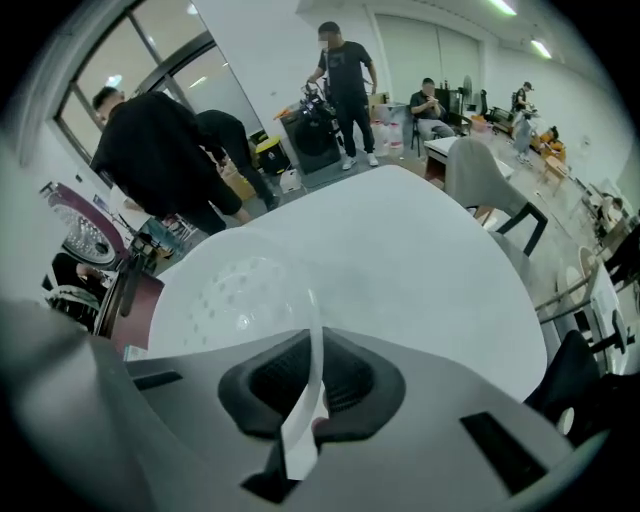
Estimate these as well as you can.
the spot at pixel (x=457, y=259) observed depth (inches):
7.9
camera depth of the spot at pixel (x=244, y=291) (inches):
6.1
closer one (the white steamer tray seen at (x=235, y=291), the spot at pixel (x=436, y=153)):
white steamer tray seen at (x=235, y=291)
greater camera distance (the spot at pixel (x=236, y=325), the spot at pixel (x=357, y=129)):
spot at pixel (x=357, y=129)
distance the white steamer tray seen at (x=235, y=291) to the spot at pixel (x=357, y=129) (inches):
99.4
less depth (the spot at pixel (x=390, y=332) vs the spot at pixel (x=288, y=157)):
spot at pixel (x=390, y=332)
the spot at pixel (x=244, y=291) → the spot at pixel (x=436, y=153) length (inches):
55.4
